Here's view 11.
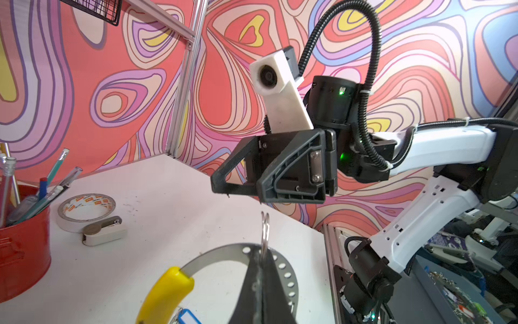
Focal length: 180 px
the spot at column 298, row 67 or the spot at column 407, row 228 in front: spot at column 298, row 67
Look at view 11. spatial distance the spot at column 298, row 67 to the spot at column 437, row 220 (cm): 39.1
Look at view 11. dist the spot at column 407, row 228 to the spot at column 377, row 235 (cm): 5.9
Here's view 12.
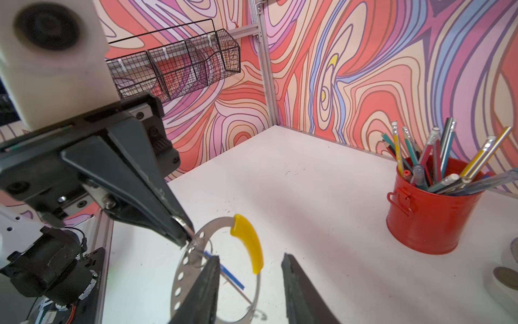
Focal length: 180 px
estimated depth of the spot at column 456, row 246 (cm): 27.8
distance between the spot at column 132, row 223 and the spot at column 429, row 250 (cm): 40.5
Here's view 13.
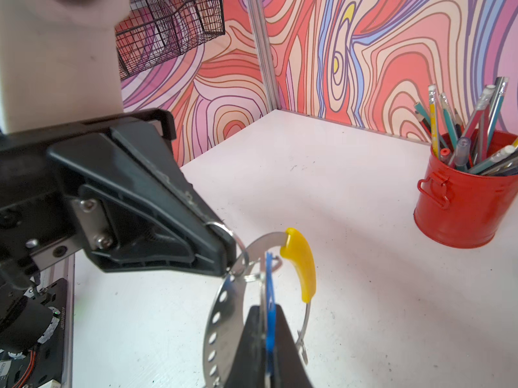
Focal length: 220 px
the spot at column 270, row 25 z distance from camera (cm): 67.8
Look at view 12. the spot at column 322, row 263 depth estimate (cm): 31.2
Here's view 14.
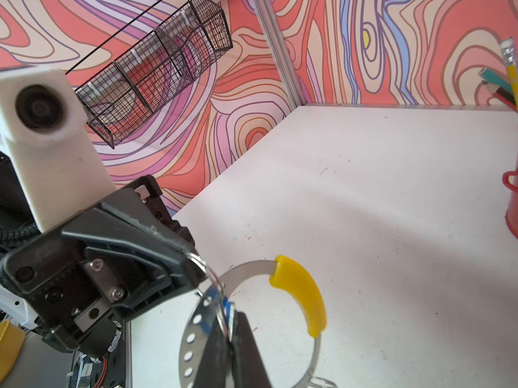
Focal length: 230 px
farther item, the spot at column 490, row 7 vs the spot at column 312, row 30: spot at column 312, row 30
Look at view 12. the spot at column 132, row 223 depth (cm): 12.9
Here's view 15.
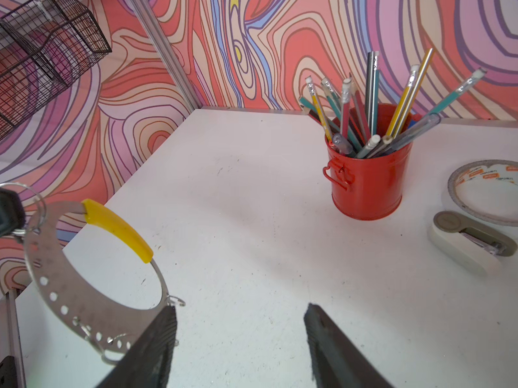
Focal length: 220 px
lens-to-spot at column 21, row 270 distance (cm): 50.7
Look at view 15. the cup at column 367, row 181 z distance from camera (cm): 26.8
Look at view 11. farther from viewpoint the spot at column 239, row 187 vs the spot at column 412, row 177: spot at column 412, row 177
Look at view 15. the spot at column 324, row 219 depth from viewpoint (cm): 34.8
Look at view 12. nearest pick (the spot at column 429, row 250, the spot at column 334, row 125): spot at column 429, row 250
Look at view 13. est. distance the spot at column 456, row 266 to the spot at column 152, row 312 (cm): 43.4
